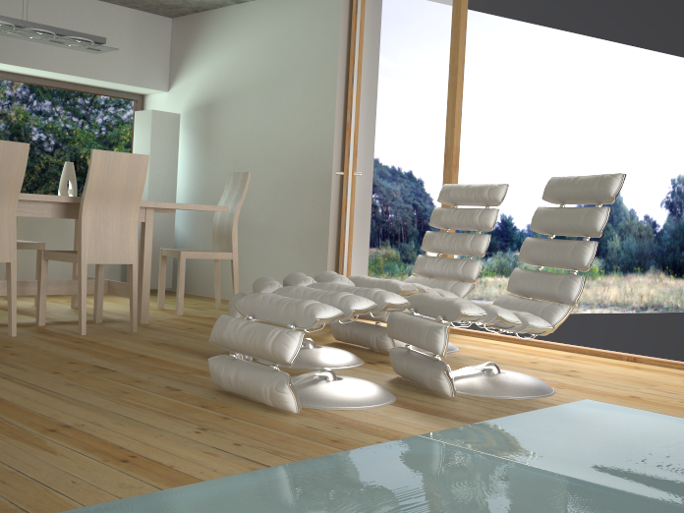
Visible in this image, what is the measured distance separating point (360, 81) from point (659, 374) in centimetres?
316

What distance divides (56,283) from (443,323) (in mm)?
2967

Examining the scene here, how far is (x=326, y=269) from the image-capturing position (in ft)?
21.0

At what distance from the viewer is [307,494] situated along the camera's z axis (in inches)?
86.8

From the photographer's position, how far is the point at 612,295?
4.95 meters

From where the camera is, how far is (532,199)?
5334 mm

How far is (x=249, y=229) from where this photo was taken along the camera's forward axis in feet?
23.1

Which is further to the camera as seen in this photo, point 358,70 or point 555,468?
point 358,70

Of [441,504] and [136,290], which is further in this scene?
[136,290]

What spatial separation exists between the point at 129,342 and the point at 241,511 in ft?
8.94

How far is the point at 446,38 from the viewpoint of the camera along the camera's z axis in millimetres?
22181

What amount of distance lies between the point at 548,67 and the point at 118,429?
3591mm

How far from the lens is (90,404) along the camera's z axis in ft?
10.2

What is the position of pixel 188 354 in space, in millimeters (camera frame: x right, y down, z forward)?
(-758, 482, 4338)

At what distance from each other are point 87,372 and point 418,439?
5.22ft

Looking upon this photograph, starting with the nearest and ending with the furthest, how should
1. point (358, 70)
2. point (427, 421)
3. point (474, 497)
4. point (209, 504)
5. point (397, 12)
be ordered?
point (209, 504) → point (474, 497) → point (427, 421) → point (358, 70) → point (397, 12)

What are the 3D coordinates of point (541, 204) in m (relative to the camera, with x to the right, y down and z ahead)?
(1.22, -0.32, 5.29)

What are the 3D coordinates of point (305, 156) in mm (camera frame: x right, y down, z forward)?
(-278, -755, 6588)

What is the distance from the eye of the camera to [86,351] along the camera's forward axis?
4279 millimetres

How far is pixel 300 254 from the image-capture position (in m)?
6.61

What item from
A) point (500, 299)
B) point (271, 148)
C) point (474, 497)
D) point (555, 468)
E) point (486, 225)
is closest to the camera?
point (474, 497)

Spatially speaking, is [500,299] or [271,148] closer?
[500,299]

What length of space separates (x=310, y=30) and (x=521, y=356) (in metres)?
3.10
